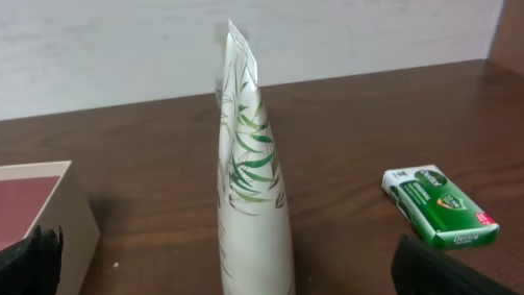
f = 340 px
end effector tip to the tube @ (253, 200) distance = 8 centimeters
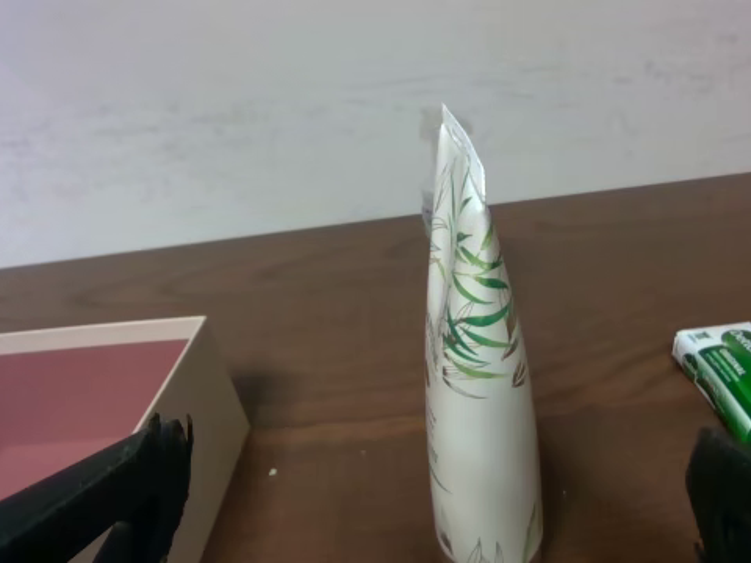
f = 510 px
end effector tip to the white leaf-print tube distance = 8 centimeters
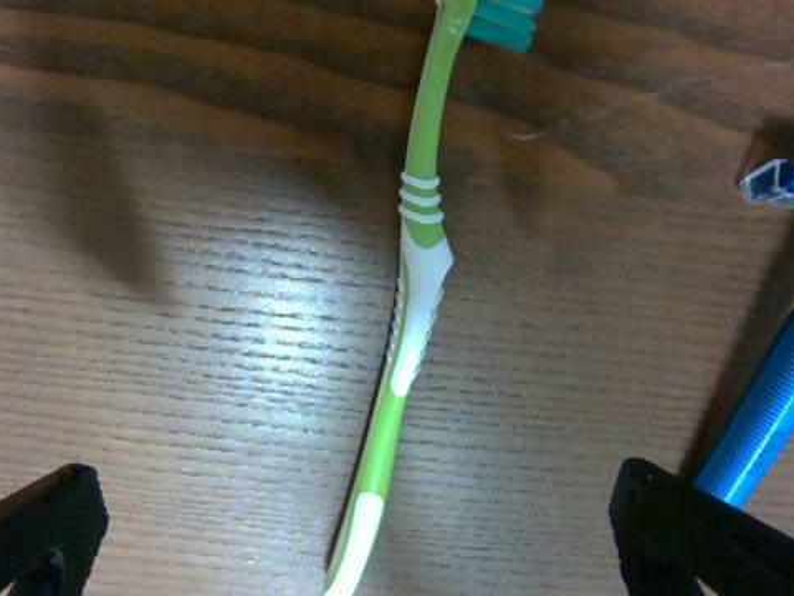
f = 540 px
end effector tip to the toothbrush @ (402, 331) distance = 4 centimeters
